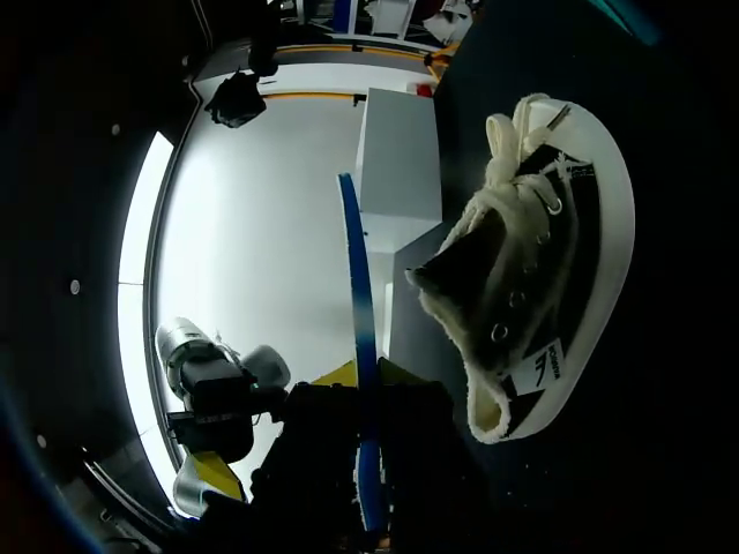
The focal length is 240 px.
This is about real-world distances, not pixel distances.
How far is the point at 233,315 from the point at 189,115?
205.4 cm

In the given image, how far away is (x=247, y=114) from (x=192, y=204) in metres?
0.928

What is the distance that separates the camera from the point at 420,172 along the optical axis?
39.4 centimetres

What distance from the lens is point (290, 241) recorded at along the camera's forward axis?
5.160ft

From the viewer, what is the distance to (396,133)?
0.392 metres

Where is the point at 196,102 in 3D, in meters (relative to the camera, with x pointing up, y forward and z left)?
(1.784, 1.550, 1.797)

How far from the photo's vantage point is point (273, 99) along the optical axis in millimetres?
1633

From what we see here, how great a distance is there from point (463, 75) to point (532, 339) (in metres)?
0.400

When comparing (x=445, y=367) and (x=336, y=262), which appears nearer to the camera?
(x=445, y=367)

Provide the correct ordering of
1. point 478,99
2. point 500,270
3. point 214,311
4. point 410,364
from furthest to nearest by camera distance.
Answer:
point 214,311
point 410,364
point 478,99
point 500,270

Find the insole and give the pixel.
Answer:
(356, 300)

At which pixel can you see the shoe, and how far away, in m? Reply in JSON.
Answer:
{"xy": [531, 290], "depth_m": 0.100}

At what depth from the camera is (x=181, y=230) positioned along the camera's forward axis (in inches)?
59.25

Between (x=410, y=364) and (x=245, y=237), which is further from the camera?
(x=245, y=237)

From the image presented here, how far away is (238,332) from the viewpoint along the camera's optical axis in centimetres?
149.9

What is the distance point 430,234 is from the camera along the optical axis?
455mm

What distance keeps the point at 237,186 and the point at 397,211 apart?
1.674m

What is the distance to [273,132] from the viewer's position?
161.0 cm

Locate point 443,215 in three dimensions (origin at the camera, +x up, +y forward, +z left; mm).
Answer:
(99, 388, -123)
